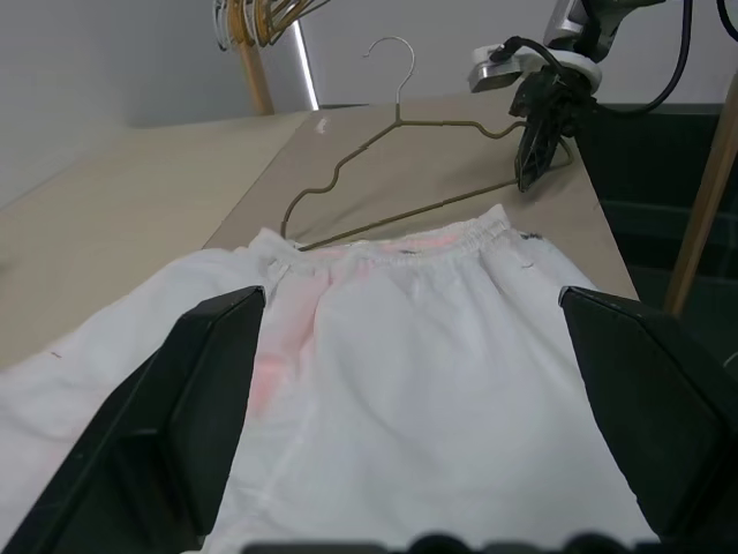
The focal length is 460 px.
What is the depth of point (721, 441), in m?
0.060
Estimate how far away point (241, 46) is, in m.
0.855
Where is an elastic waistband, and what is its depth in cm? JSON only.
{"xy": [459, 237], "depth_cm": 41.5}
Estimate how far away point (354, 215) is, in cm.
49.4
